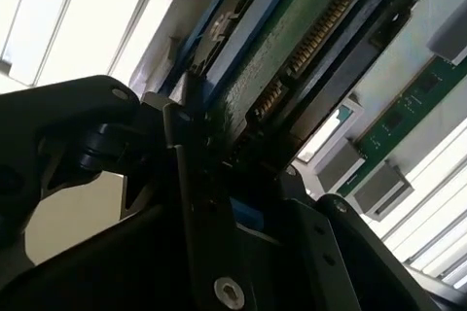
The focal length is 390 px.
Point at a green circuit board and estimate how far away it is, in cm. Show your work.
Position in the image: (440, 77)
Edges: (404, 90), (427, 113)
Size in the image = √((427 − 404)² + (113 − 90)²) = 33 px
Actual size ≈ 2.0 cm
Distance = focal length × actual size ÷ size in the image = 390 × 2.0 ÷ 33 = 23.6 cm
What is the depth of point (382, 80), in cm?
24.1
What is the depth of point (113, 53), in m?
0.25
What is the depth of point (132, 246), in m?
0.08
